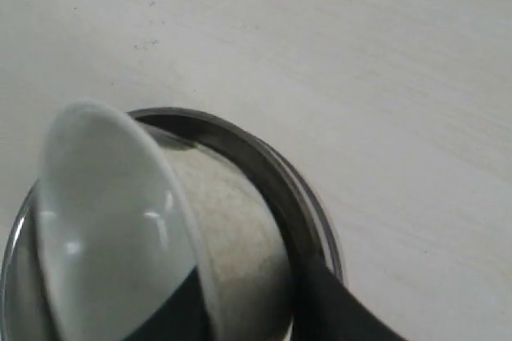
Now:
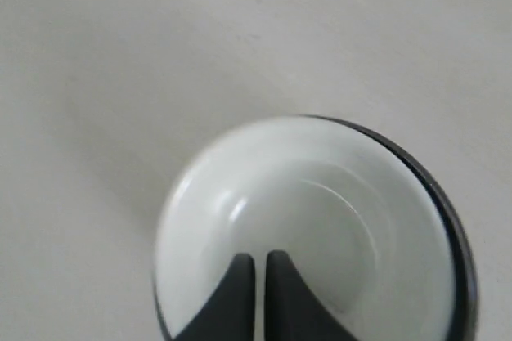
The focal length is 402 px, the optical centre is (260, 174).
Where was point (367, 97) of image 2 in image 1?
[259, 73]
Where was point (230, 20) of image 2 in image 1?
[105, 25]
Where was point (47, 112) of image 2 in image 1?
out of view
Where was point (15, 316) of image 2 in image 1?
out of view
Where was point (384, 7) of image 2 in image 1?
out of view
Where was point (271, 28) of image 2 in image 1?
[147, 22]
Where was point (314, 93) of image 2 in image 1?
[203, 83]
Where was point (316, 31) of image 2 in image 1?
[193, 13]
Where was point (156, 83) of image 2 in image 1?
[46, 113]
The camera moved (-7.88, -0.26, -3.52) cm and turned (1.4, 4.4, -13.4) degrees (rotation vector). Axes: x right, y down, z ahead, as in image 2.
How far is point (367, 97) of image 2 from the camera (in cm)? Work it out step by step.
Match in image 1: (259, 73)
Lens distortion: small
With the camera's turn undone = (259, 73) rotated by (-1.4, -4.4, 13.4) degrees = (251, 82)
Parallax in x = 251 - 367 = -116 px
Pixels from centre = 251 - 260 = -9 px
Depth = (focal length · move right - pixels from centre · move ahead) / parallax = (402 · (-7.88) - (-9) · (-3.52)) / (-116) = (-3167.76 - 31.68) / (-116) = -3199.44 / (-116) = 27.6 cm
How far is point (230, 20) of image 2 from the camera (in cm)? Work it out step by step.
Match in image 1: (105, 25)
Lens distortion: small
With the camera's turn undone = (105, 25) rotated by (-1.4, -4.4, 13.4) degrees = (109, -4)
Parallax in x = 109 - 230 = -121 px
Pixels from centre = 109 - 260 = -151 px
Depth = (focal length · move right - pixels from centre · move ahead) / parallax = (402 · (-7.88) - (-151) · (-3.52)) / (-121) = (-3167.76 - 531.52) / (-121) = -3699.28 / (-121) = 30.6 cm
